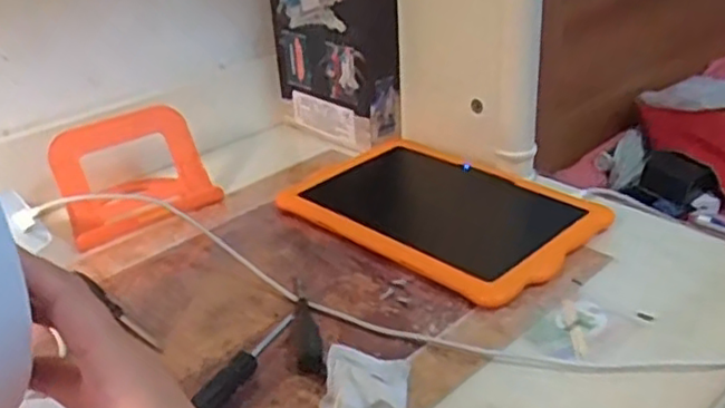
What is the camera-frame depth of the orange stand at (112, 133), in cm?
68.6
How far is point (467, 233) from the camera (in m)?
0.67
